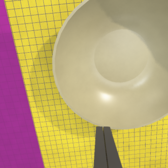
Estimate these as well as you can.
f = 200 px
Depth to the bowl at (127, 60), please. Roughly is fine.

It's roughly 11 in from the lens.

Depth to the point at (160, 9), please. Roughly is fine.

It's roughly 9 in from the lens.

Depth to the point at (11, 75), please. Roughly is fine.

It's roughly 49 in from the lens.

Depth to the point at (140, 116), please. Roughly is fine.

It's roughly 11 in from the lens.

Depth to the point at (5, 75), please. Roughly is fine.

It's roughly 49 in from the lens.

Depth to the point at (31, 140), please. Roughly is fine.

It's roughly 56 in from the lens.

